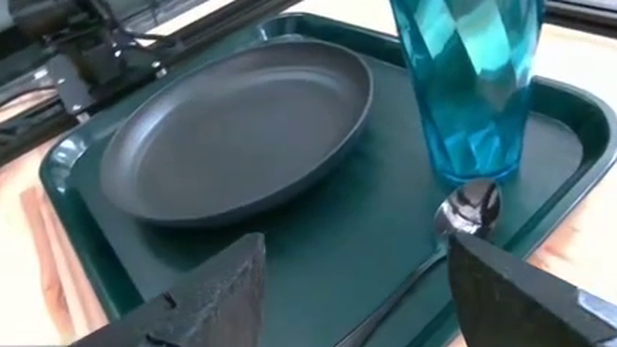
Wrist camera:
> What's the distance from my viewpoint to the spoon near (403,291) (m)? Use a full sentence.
Seen from the camera, the spoon near (403,291) lies at a depth of 0.283 meters.
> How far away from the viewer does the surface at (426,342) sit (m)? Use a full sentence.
The surface at (426,342) has a depth from the camera of 0.242 meters.
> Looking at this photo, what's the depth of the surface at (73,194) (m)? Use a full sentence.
In camera coordinates, the surface at (73,194) has a depth of 0.468 meters.
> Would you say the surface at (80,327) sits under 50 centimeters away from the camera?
Yes.
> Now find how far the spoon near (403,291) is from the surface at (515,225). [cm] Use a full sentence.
The real-world distance between the surface at (515,225) and the spoon near (403,291) is approximately 8.6 centimeters.
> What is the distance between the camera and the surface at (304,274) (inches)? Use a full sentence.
The surface at (304,274) lies at roughly 12.4 inches from the camera.
